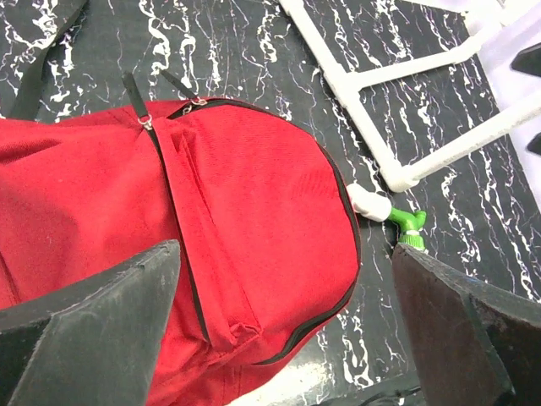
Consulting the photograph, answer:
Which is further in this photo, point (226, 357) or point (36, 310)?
point (226, 357)

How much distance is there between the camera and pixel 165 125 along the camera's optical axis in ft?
1.139

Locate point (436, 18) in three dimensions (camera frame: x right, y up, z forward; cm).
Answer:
(37.7, 41.9, 80.5)

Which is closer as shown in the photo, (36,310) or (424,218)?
(36,310)

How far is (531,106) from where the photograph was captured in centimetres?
36.1

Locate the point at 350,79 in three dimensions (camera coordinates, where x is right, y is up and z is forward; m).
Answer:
(0.133, 0.203, 0.599)

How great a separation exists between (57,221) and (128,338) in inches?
8.98

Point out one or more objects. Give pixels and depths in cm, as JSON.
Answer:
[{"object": "red fabric", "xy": [259, 169], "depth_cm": 41.5}]

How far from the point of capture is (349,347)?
0.477 m

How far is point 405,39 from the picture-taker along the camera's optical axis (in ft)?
2.415

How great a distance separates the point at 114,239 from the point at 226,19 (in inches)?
17.36

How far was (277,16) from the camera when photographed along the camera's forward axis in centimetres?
62.8

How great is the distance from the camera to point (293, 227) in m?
0.399

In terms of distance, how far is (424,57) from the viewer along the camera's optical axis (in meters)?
0.711

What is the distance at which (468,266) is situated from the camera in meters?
0.597

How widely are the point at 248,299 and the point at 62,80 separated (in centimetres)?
35.8

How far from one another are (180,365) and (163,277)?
20.1cm

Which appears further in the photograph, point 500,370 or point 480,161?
point 480,161
